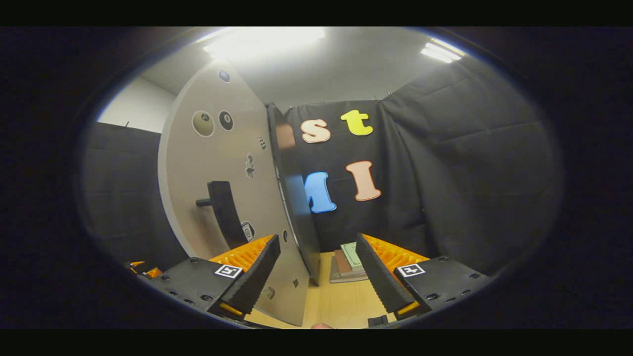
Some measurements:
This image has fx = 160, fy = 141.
Q1. What's the camera's distance to point (342,124)? (in centimetres)
A1. ~100.4 centimetres.

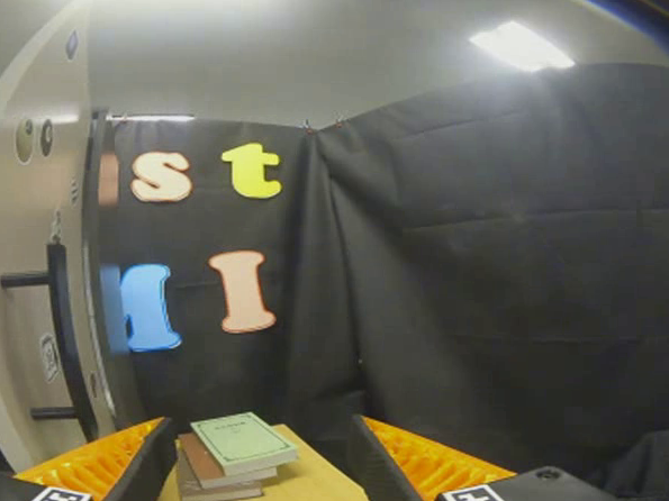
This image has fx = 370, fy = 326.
Q2. What's the camera's distance to point (396,312)? (in centimetres)
A2. ~101.5 centimetres.

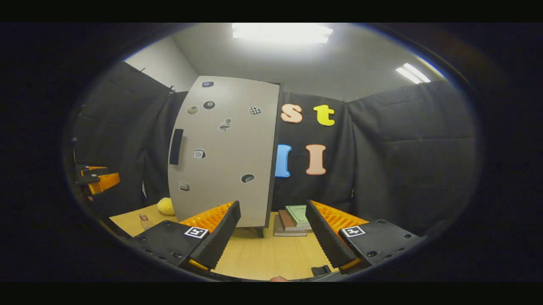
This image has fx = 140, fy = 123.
Q3. What's the camera's distance to point (316,189)? (in centimetres)
A3. ~101.3 centimetres.

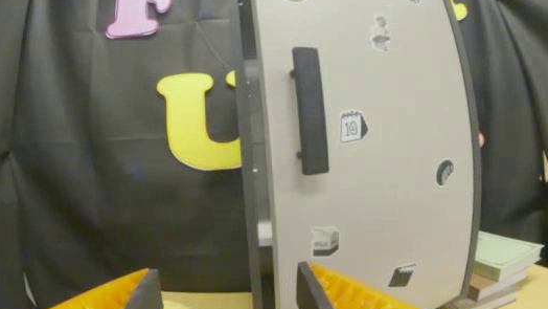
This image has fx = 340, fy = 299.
Q4. What's the camera's distance to point (170,221)? (in centimetres)
A4. ~85.0 centimetres.

